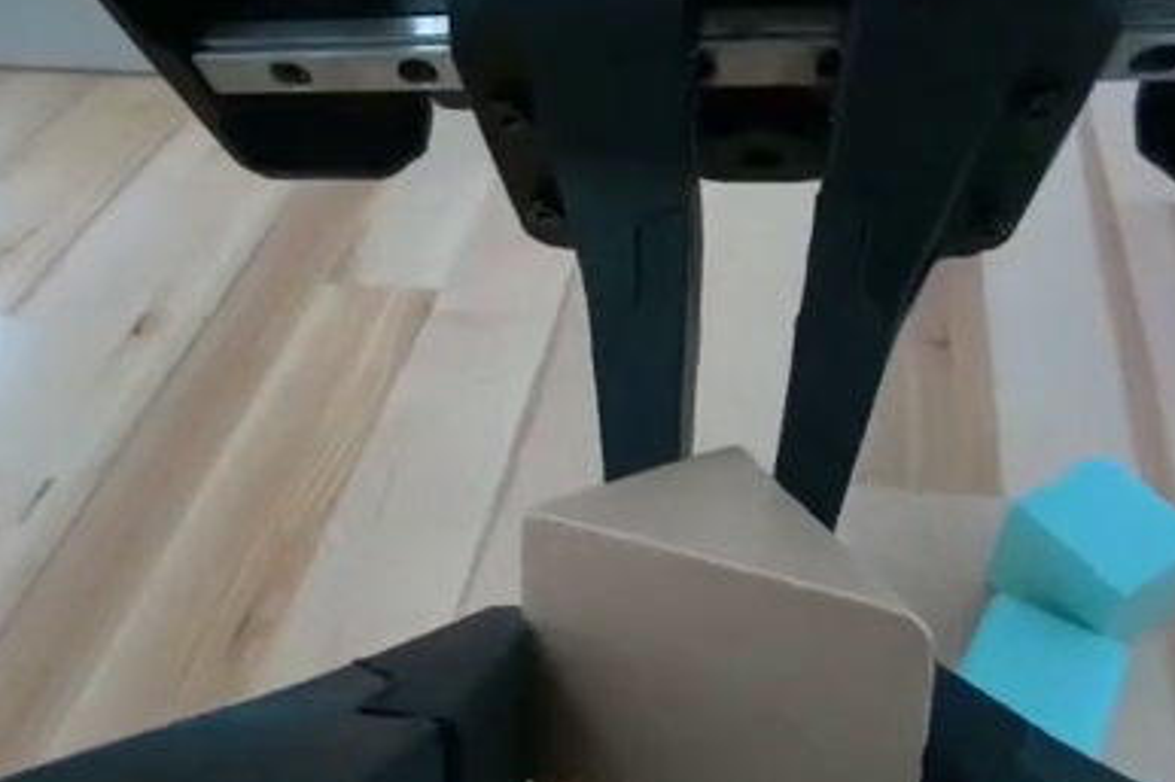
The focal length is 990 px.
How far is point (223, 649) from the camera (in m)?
0.25
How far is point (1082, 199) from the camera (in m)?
0.34
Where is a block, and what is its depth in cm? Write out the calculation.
Position in the image: (735, 670)
Edges: (526, 562), (921, 765)
Size in the image = sqrt((921 - 526)^2 + (765 - 562)^2) = 444 px
Physical size ≈ 3.8 cm
Distance from the camera = focal length * physical size / size in the image = 990 * 3.8 / 444 = 8.5 cm
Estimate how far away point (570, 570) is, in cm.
9.0
